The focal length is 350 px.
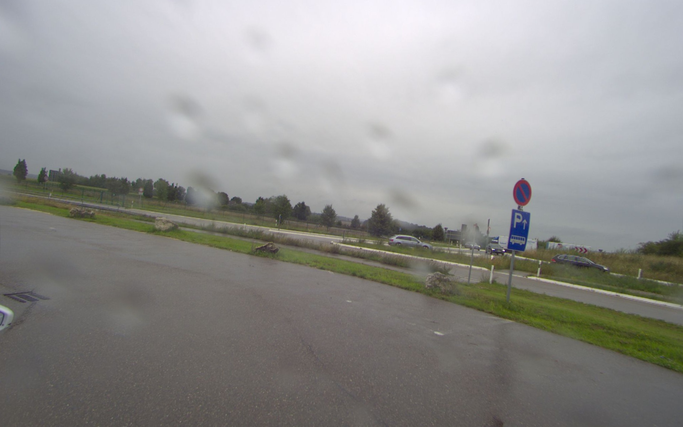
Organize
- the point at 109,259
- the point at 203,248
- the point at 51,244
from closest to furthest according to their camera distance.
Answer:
1. the point at 109,259
2. the point at 51,244
3. the point at 203,248

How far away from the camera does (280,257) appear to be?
1131 cm

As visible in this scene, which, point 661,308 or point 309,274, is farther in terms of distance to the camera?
point 661,308

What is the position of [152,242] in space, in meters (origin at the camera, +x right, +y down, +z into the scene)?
(-6.04, 0.60, 11.10)

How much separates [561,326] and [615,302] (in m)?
14.9

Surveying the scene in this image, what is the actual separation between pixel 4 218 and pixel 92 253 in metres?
8.41

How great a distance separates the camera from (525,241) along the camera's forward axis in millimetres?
8112

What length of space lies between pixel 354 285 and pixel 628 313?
45.6ft

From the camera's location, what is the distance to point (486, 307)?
7448 millimetres

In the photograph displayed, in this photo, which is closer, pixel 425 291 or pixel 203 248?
pixel 425 291

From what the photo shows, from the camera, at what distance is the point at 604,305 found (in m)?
15.9

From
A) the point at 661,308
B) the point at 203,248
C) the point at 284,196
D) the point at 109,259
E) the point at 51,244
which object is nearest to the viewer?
the point at 109,259

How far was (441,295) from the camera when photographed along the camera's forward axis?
810 centimetres

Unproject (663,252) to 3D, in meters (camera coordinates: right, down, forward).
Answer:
(40.48, 3.54, 44.36)

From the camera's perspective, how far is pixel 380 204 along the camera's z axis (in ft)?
193

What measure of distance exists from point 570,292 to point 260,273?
61.4 ft

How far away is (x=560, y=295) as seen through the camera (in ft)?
60.8

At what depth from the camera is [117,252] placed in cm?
862

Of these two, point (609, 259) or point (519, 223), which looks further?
point (609, 259)

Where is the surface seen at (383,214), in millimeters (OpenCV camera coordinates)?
(6555, -1436, 57353)

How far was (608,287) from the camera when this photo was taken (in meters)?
21.5

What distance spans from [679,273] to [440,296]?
37.3m

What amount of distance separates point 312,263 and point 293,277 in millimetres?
2499
